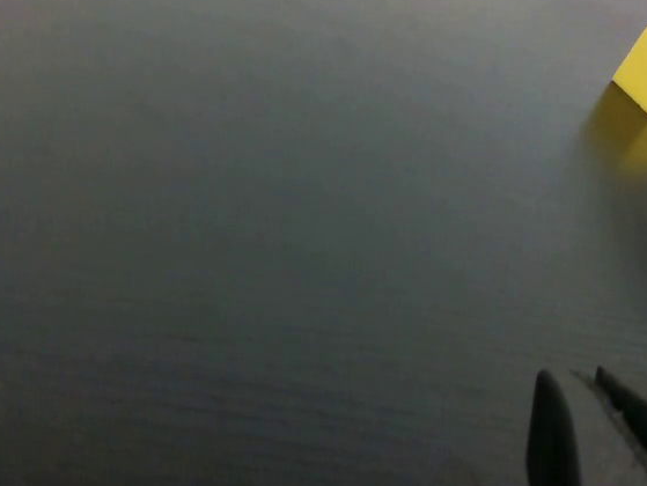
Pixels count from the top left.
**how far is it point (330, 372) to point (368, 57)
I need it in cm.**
19.4

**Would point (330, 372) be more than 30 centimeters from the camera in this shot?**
no

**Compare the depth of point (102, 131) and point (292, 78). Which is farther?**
point (292, 78)

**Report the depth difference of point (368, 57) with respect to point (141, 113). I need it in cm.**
8.4

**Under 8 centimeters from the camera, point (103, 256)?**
no

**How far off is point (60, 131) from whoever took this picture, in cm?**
23.5

